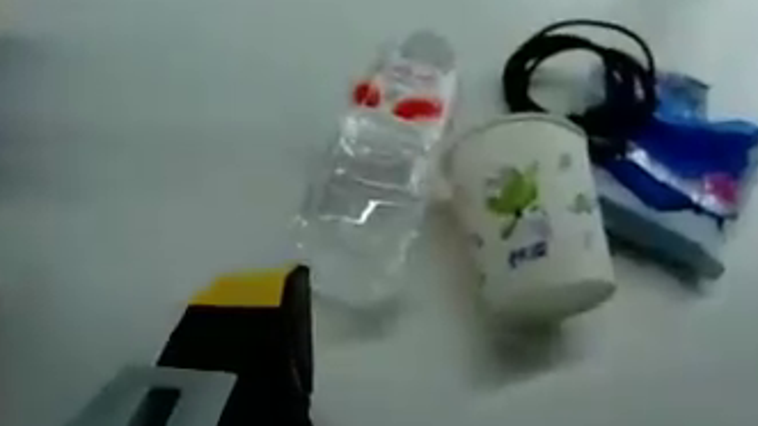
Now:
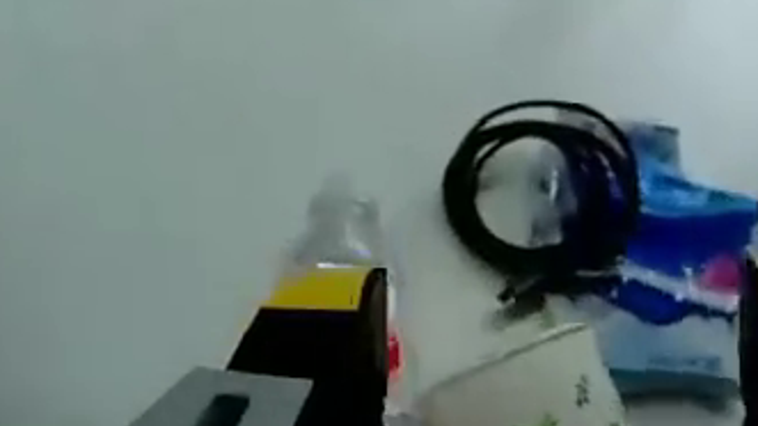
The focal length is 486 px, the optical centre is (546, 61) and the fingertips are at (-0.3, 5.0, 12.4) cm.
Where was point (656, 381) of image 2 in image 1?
[638, 233]
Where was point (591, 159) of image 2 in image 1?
[625, 71]
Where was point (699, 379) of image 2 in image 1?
[674, 241]
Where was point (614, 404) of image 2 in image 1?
[588, 186]
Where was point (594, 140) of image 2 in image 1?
[629, 58]
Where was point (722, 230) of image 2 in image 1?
[723, 147]
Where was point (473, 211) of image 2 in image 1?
[523, 87]
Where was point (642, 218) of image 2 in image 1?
[656, 121]
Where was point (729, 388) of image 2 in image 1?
[705, 263]
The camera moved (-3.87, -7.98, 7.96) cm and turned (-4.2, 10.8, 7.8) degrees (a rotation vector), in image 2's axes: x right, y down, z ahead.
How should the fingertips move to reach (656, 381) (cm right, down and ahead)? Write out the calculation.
Match in image 1: (638, 233)
Lens distortion: too large to triangulate
Estimated depth ≈ 19.3 cm
Right of the camera ≈ 5.3 cm
Down from the camera ≈ 15.4 cm
Offset = (right, down, depth) − fingertips = (5.3, 15.4, 19.3) − (-0.3, 5.0, 12.4) = (5.6, 10.4, 6.9) cm
Between the fingers? no
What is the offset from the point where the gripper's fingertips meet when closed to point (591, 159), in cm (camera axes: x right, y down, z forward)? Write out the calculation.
Match in image 1: (625, 71)
Lens distortion: small
Without the rotation = (625, 71) rotated by (4.2, -10.8, -7.8) degrees = (531, 31)
Parallax in y = 31 − 159 = -128 px
Pixels from centre = 31 − 61 = -30 px
Depth = (focal length × move down − pixels from centre × move ahead) / parallax = (486 × (-7.98) − (-30) × 7.96) / (-128) = (-3878.28 − (-238.8)) / (-128) = -3639.48 / (-128) = 28.4 cm
Right of the camera = (x − centre x) × depth / focal length = (591 − 546) × 28.4 / 486 = 2.6 cm
Down from the camera = (y − centre y) × depth / focal length = (159 − 61) × 28.4 / 486 = 5.7 cm
Offset = (right, down, depth) − fingertips = (2.6, 5.7, 28.4) − (-0.3, 5.0, 12.4) = (2.9, 0.7, 16.0) cm
Between the fingers? no
